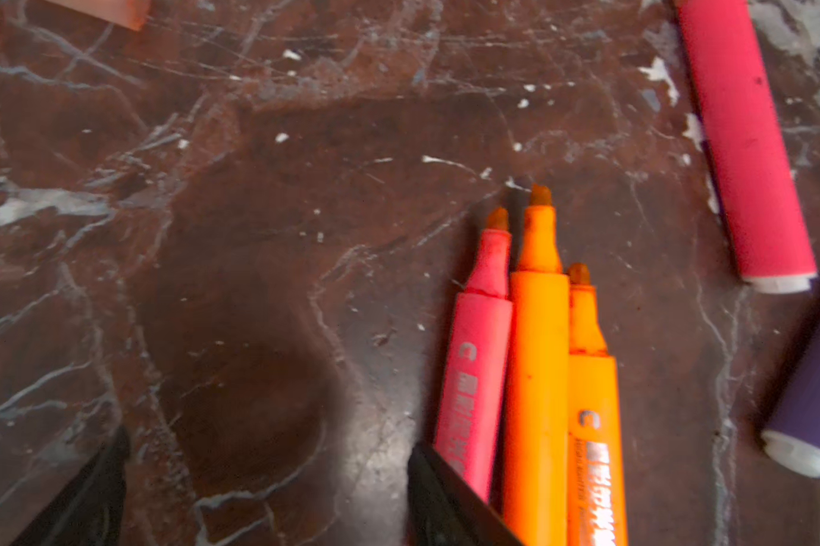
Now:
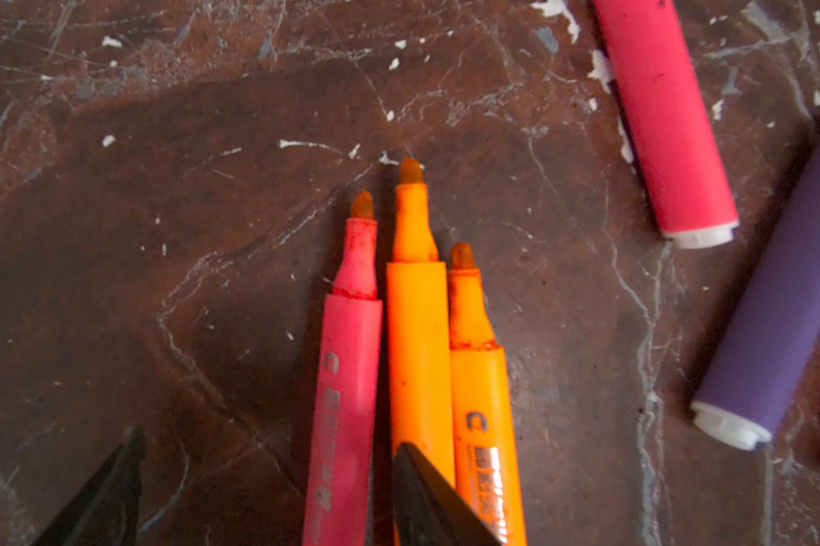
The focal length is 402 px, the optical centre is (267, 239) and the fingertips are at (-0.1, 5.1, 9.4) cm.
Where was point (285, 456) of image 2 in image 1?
[411, 433]
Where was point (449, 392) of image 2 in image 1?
[566, 390]
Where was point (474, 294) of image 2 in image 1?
[589, 308]
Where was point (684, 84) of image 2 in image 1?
[774, 150]
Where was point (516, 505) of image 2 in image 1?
[620, 498]
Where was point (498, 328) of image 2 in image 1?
[606, 340]
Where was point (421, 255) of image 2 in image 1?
[549, 267]
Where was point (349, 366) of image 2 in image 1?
[485, 355]
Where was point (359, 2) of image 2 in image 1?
[498, 48]
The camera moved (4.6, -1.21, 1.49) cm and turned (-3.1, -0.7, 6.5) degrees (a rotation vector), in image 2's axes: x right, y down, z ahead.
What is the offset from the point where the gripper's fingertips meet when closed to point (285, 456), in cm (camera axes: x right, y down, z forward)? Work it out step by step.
Same point in image 1: (411, 433)
Lens distortion: small
Without the rotation = (411, 433) rotated by (3.1, 0.7, -6.5) degrees = (433, 390)
Shift in x = 433 - 285 = 148 px
Pixels from centre = 433 - 267 = 166 px
Depth = (focal length * move right - pixels from centre * move ahead) / shift = (402 * 4.6 - 166 * 1.49) / 148 = (1849.2 - 247.34) / 148 = 1601.86 / 148 = 10.8 cm
Right of the camera: about 0.5 cm
Down from the camera: about 5.5 cm
Offset = (right, down, depth) - fingertips = (0.5, 5.5, 10.8) - (-0.1, 5.1, 9.4) = (0.6, 0.4, 1.4) cm
Between the fingers? maybe
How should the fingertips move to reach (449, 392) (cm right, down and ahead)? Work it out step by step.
Same point in image 1: (566, 390)
Lens distortion: small
Without the rotation = (566, 390) rotated by (3.1, 0.7, -6.5) degrees = (583, 332)
Shift in x = 583 - 449 = 134 px
Pixels from centre = 583 - 267 = 316 px
Depth = (focal length * move right - pixels from centre * move ahead) / shift = (402 * 4.6 - 316 * 1.49) / 134 = (1849.2 - 470.84) / 134 = 1378.36 / 134 = 10.3 cm
Right of the camera: about 4.7 cm
Down from the camera: about 3.7 cm
Offset = (right, down, depth) - fingertips = (4.7, 3.7, 10.3) - (-0.1, 5.1, 9.4) = (4.8, -1.4, 0.9) cm
Between the fingers? maybe
